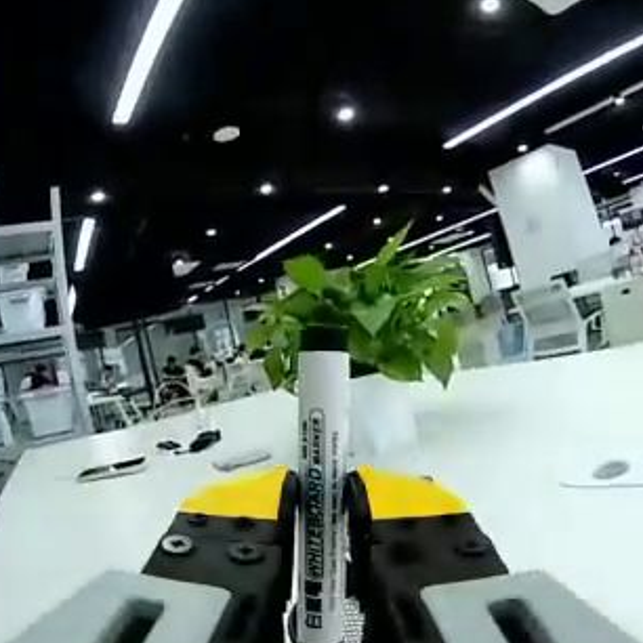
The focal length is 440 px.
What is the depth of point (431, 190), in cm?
521.3
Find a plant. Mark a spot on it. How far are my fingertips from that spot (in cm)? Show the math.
Where the fingertips would meet: pixel (347, 453), depth ≈ 12.8 cm
Plant: pixel (396, 303), depth ≈ 62.4 cm
Ahead = object depth - fingertip depth = 62.4 - 12.8 = 49.6 cm
Right of the fingertips ≈ 11.1 cm
Down from the fingertips ≈ -1.2 cm
Total distance = √(ahead² + right² + down²) = √(49.6² + 11.1² + (-1.2)²) = 50.8 cm
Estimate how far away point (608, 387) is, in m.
0.58
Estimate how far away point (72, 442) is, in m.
1.36
